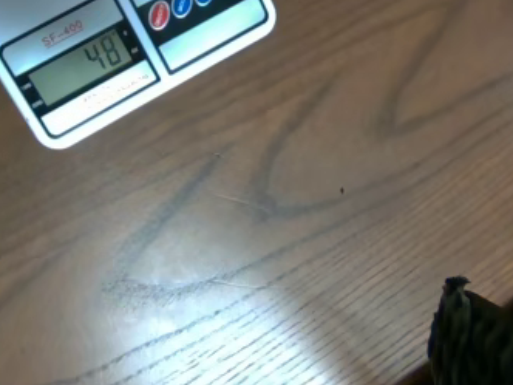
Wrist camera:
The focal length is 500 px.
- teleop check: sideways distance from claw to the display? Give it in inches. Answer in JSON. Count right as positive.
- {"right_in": -2.2}
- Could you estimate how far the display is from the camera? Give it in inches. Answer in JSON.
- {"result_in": 10.7}
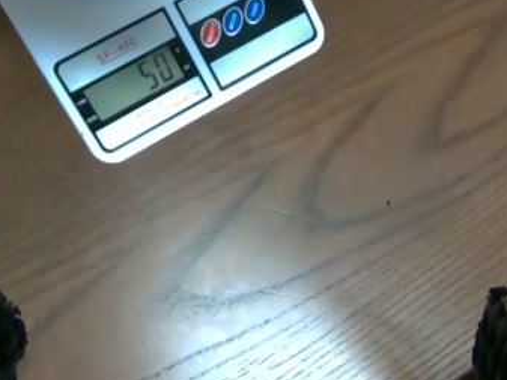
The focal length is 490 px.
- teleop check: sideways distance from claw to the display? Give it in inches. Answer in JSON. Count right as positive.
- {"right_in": -2.2}
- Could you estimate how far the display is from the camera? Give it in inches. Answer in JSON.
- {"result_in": 10.6}
